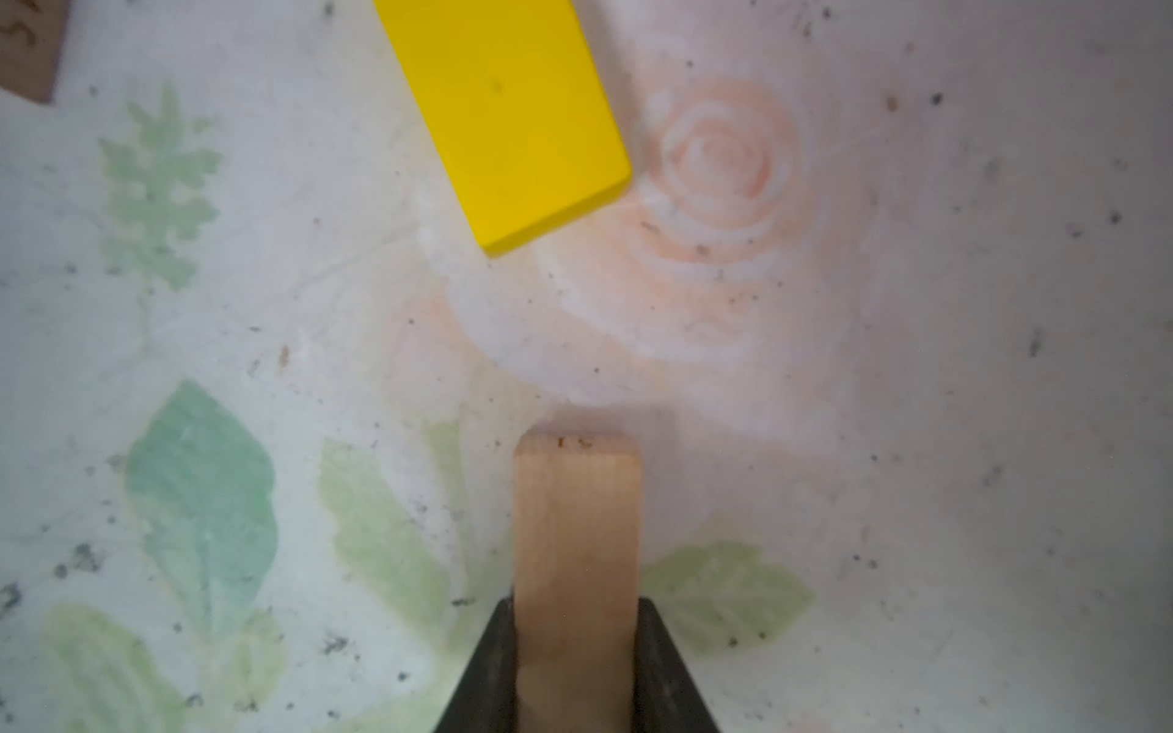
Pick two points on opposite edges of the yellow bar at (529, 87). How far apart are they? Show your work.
Real span ≈ 3.0 cm
Opposite edges: (429, 131), (592, 60)
Span in pixels = sqrt((592 - 429)^2 + (131 - 60)^2) = 178 px
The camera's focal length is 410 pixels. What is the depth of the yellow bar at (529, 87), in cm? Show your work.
Distance from the camera = focal length * real span / span in pixels = 410 * 3.0 / 178 = 6.9 cm
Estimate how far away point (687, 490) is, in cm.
9.6
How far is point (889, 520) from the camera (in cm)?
10.1
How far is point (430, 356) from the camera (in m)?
0.088
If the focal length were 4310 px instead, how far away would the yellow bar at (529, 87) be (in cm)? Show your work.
Distance from the camera = focal length * real span / span in pixels = 4310 * 3.0 / 178 = 72.6 cm
